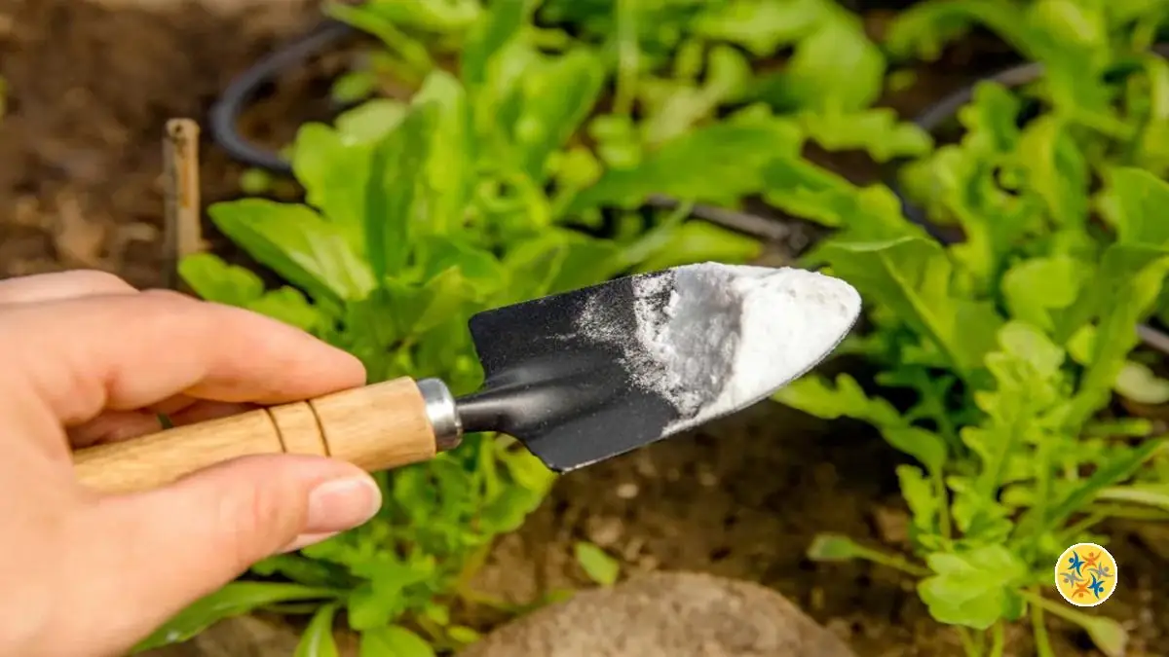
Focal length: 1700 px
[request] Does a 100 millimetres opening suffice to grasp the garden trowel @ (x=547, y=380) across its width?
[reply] yes
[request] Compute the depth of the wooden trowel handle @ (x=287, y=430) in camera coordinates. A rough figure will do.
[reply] The z-distance from the camera to the wooden trowel handle @ (x=287, y=430) is 408 millimetres.
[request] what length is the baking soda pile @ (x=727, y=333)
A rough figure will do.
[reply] Based on the photo, the length of the baking soda pile @ (x=727, y=333) is estimated at 70 millimetres.
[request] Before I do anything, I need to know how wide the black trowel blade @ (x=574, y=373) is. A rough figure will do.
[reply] For the black trowel blade @ (x=574, y=373), the width is 43 millimetres.
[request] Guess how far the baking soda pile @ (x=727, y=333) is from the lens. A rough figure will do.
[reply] Looking through the camera, the baking soda pile @ (x=727, y=333) is about 431 millimetres away.
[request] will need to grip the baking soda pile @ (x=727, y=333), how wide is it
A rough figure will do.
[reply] For the baking soda pile @ (x=727, y=333), the width is 37 millimetres.
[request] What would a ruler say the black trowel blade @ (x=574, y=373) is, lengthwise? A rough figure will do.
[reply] The physical length of the black trowel blade @ (x=574, y=373) comes to roughly 103 millimetres.
